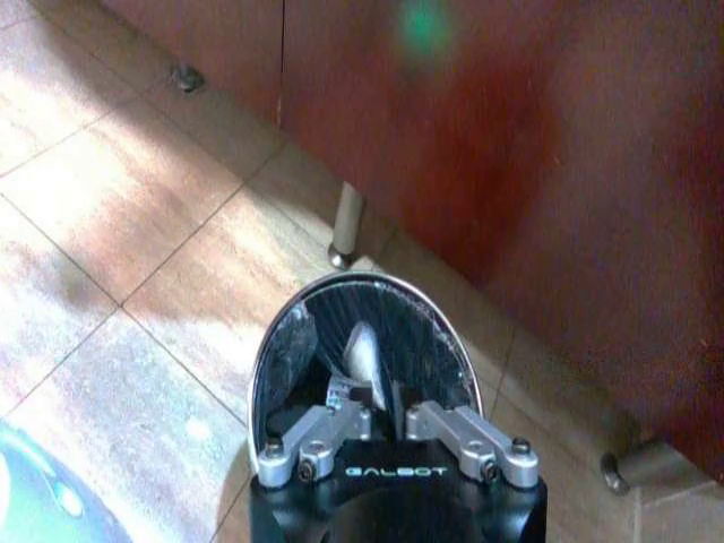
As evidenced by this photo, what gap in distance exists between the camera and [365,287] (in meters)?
0.413

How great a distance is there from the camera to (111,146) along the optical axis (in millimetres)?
741

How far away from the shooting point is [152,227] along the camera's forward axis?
2.265ft

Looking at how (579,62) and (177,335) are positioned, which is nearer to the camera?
(579,62)

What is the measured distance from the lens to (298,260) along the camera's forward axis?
2.414 ft

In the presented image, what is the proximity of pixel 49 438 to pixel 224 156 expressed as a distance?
48.7 centimetres

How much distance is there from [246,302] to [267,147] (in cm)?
30.2

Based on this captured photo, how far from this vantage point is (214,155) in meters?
0.794

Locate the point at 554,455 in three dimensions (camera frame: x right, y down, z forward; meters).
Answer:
(0.351, 0.245, 0.670)

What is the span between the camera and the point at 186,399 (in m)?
0.580

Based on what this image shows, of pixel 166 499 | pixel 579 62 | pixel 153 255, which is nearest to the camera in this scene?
pixel 579 62

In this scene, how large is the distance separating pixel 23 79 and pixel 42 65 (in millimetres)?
48

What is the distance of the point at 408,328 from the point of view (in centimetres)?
41.7

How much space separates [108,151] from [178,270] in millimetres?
263

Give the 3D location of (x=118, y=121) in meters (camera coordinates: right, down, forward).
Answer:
(-0.521, -0.249, 0.770)

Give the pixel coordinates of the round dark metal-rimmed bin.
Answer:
[283,339]

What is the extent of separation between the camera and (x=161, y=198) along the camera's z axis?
0.721 metres

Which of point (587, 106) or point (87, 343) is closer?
point (587, 106)
